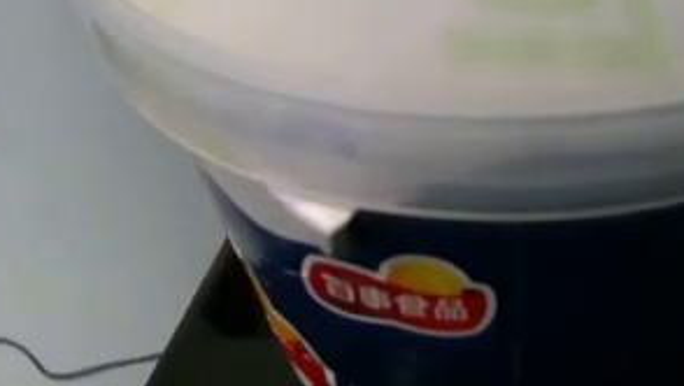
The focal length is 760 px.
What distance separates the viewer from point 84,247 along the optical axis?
4.667 ft

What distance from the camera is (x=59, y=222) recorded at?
4.796 feet

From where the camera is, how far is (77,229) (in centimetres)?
144.6

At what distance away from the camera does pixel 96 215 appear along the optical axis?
145.6cm

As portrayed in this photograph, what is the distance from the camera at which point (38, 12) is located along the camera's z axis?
1799 mm

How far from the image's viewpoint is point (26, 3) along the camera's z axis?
1.82 meters

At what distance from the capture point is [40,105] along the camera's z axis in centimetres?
162.9

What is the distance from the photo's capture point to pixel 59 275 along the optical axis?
4.593 feet
